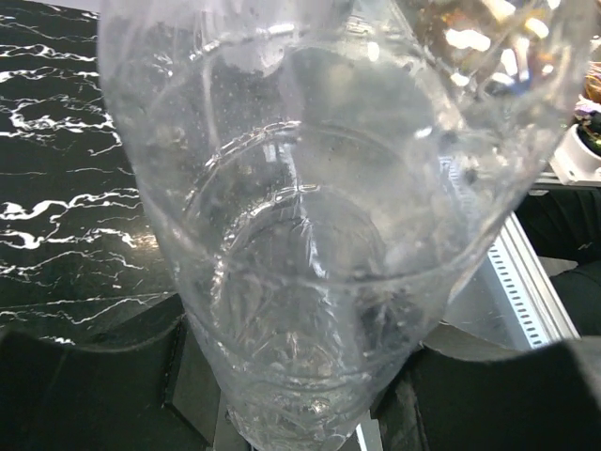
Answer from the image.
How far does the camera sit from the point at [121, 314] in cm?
~41.1 centimeters
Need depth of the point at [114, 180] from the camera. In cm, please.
~48.7 centimeters
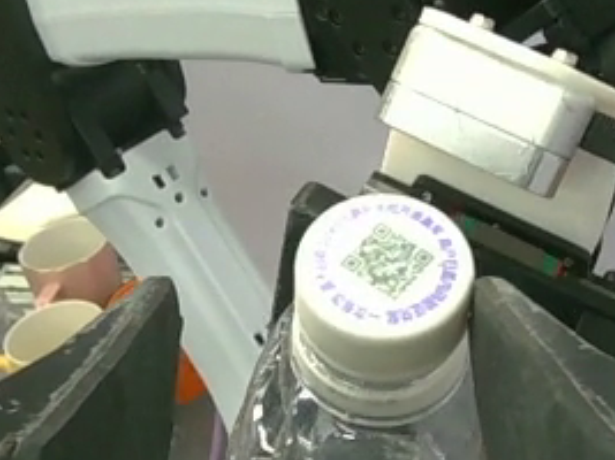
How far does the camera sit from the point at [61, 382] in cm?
~9.9 centimeters
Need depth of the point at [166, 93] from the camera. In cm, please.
~48.8 centimeters
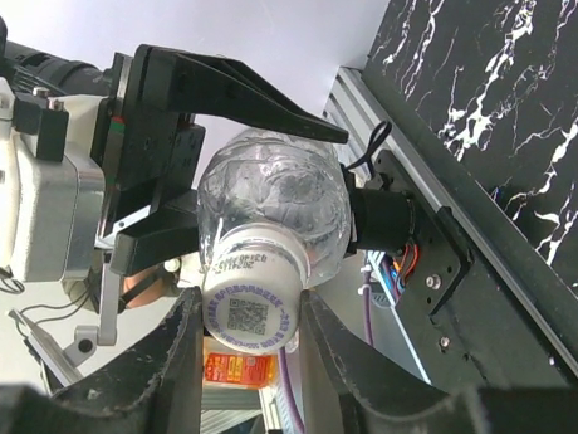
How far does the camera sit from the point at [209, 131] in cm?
~75.1 centimeters
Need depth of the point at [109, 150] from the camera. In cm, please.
~20.1 centimeters
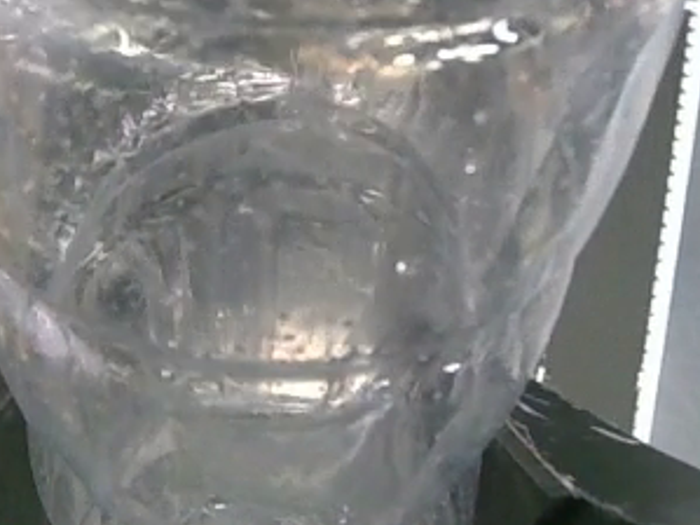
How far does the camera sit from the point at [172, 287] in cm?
~8.0 centimeters
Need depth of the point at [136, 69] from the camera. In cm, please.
~7.4 centimeters
